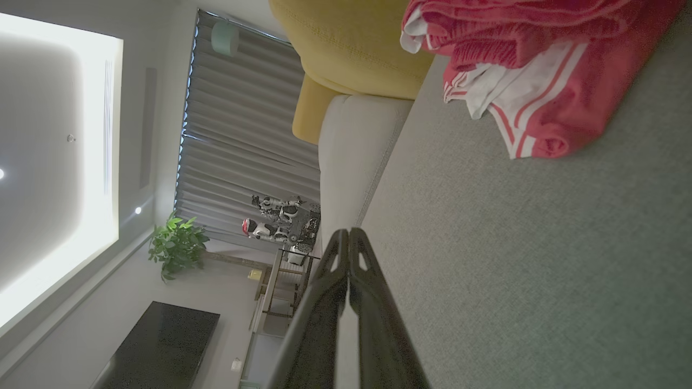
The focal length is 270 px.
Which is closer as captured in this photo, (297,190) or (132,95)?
(132,95)

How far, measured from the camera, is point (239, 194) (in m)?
4.040

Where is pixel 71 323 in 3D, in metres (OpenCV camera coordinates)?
(-2.700, 1.052, 2.478)

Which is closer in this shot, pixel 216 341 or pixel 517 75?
pixel 517 75

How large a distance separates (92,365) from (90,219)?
1.533m

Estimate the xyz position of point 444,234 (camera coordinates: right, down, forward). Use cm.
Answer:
(8.4, 1.5, 22.6)

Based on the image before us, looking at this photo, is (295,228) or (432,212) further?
(295,228)

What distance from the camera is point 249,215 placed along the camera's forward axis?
419.6cm

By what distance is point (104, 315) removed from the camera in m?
2.655

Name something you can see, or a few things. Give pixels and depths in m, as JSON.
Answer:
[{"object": "garment", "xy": [529, 92], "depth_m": 0.165}]

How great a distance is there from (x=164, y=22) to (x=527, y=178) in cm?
422.0

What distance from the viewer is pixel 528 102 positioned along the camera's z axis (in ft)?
0.524

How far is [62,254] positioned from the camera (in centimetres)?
257.6

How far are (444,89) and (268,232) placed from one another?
385.4 cm

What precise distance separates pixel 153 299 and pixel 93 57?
247.9 centimetres

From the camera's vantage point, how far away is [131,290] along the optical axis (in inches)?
118.70

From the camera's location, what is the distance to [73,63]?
2079 mm

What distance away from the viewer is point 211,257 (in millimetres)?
3684
